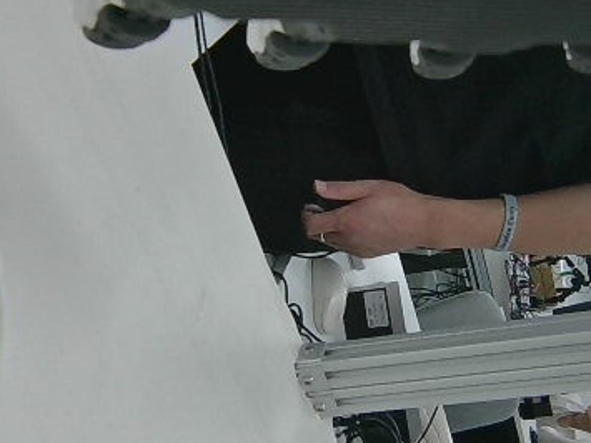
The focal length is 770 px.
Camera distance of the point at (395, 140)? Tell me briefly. Looks like 80.2cm.
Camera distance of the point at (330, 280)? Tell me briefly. Looks like 104.2cm.
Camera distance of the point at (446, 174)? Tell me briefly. Looks like 79.6cm.
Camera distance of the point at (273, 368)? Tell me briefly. Looks like 66.6cm.
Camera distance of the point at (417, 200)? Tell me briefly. Looks like 79.1cm.
